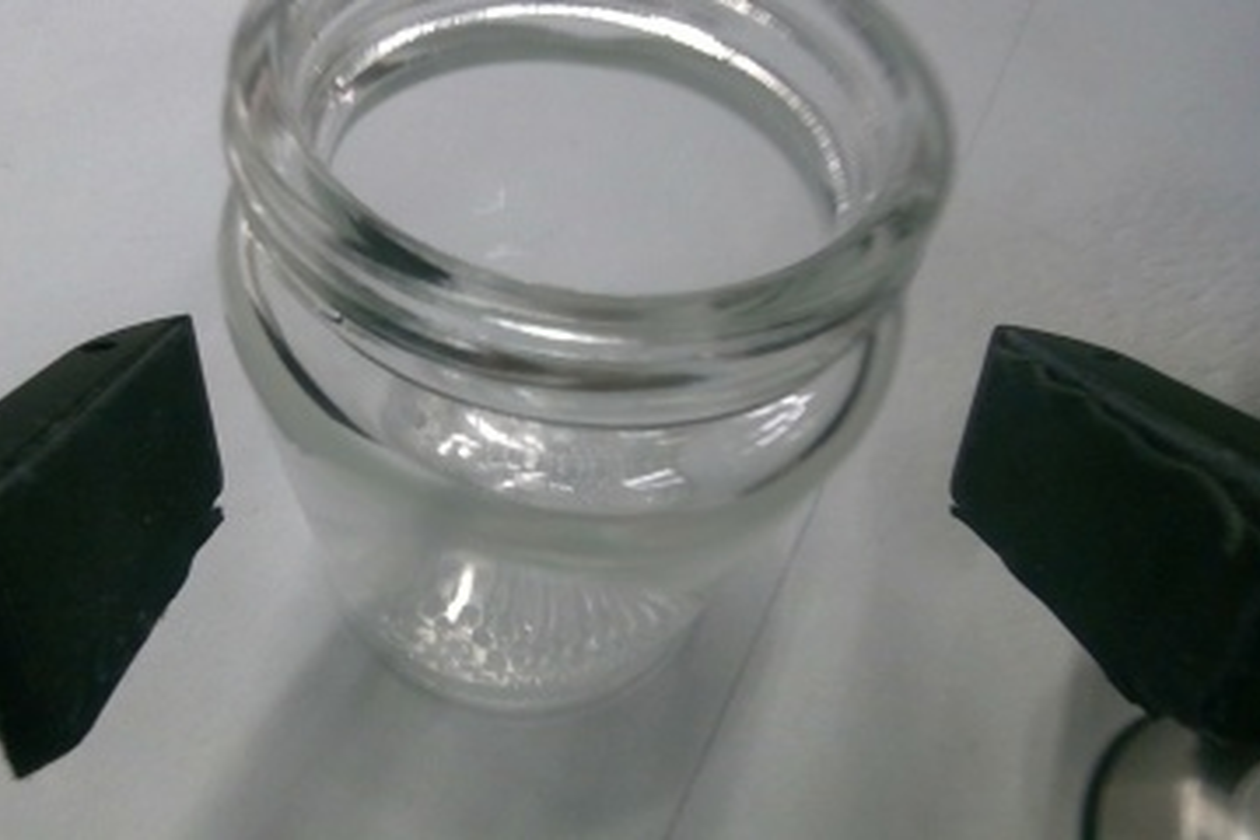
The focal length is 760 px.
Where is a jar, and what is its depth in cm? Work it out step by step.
Location: (659, 435)
Opposite edges: (243, 355), (894, 355)
Apparent span = 894 - 243 = 651 px
Physical span ≈ 15.1 cm
Depth = focal length · physical span / apparent span = 760 · 15.1 / 651 = 17.6 cm
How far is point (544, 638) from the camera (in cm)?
14.0
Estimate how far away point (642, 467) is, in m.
0.159
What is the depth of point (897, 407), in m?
0.175
